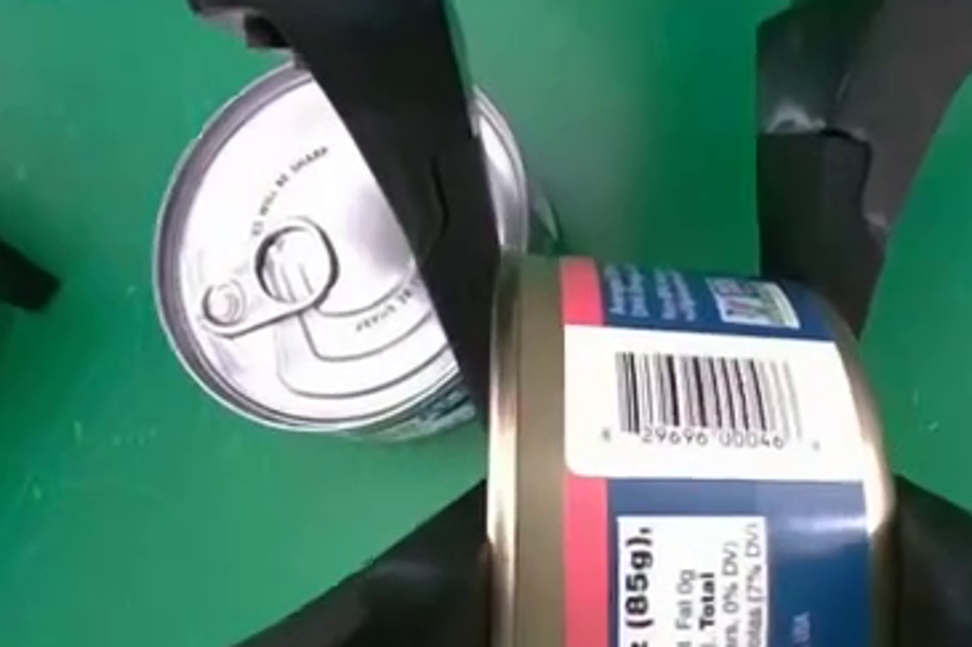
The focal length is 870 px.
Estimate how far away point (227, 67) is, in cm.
23.7
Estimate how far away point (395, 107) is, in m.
0.11
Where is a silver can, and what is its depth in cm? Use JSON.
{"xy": [304, 334], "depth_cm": 18.0}
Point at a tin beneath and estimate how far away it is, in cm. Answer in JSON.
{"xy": [688, 493], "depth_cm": 9.0}
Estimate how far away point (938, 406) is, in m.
0.19
